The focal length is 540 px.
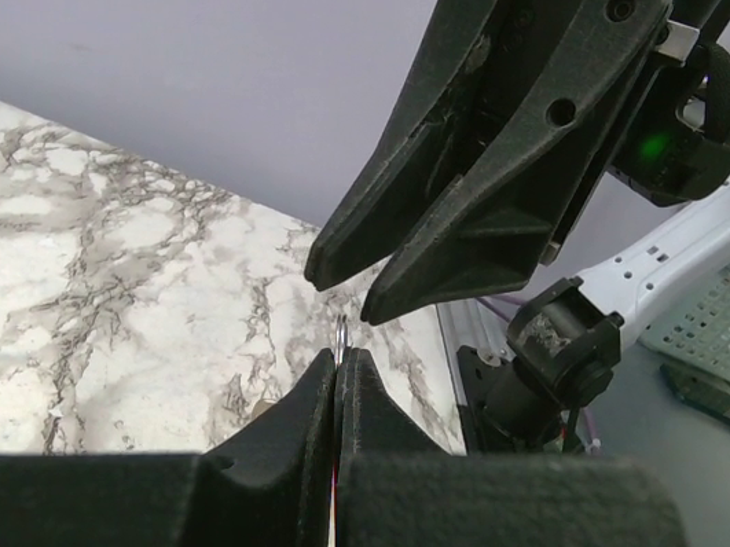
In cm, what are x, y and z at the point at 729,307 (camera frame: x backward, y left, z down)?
(-75.8, -52.0, 4.8)

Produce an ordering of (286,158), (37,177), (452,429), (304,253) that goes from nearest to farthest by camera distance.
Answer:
1. (452,429)
2. (37,177)
3. (304,253)
4. (286,158)

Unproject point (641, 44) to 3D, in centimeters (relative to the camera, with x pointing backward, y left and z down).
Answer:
(-15.1, -7.7, -6.4)

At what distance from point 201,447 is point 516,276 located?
0.840 feet

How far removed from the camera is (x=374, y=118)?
0.659 m

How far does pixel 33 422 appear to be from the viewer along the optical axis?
1.040ft

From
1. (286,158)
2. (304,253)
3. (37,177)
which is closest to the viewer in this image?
(37,177)

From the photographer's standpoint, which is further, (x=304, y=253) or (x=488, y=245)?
(x=304, y=253)

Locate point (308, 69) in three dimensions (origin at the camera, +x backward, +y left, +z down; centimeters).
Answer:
(-62.9, 6.5, -23.5)

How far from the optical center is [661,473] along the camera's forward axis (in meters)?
0.563

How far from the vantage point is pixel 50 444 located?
0.310 meters

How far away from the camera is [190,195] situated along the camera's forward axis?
0.611 m

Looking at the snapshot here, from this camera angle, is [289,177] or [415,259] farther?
[289,177]

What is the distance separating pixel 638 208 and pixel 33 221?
28.25 inches

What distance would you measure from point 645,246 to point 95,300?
17.56 inches

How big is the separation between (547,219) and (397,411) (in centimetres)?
11.3

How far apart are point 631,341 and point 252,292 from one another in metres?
0.337

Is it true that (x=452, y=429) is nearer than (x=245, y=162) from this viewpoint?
Yes

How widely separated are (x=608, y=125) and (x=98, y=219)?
0.467 metres

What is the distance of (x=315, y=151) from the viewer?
67.7 centimetres

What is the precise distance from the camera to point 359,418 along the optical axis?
9.2 centimetres

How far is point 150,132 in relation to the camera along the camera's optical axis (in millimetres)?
659

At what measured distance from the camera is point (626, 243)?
0.768 meters
